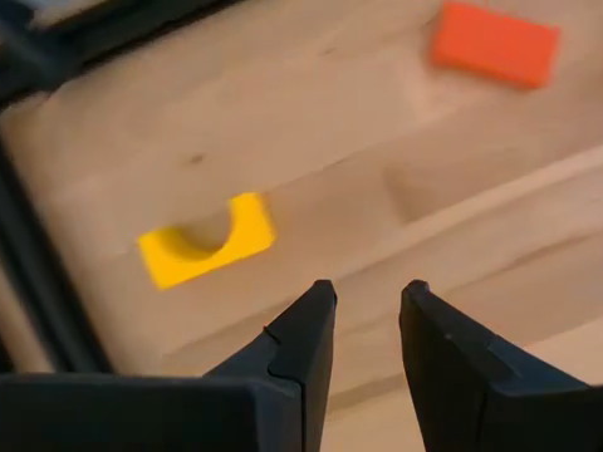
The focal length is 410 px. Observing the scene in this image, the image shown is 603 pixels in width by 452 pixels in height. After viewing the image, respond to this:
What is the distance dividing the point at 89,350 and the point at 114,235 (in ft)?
0.214

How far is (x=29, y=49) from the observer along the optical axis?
0.203 metres

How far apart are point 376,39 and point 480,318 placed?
0.166 m

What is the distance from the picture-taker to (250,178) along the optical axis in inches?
8.99

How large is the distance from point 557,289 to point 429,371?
0.189 metres

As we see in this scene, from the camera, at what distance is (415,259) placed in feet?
0.740

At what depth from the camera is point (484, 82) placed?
217mm

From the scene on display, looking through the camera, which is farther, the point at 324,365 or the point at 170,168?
the point at 170,168

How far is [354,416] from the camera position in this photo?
23.4 centimetres

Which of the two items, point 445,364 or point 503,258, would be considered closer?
point 445,364

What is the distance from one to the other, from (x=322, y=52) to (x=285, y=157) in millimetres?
61

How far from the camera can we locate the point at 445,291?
0.226 m

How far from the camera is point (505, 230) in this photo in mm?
221

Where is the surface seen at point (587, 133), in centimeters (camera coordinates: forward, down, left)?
(21.4, -5.1, -15.8)

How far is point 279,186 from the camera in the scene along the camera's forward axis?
22.8 centimetres

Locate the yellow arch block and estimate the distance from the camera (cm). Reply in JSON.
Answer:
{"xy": [250, 227], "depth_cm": 20.7}

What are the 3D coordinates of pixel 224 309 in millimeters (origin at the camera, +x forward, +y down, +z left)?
(234, 48, 44)
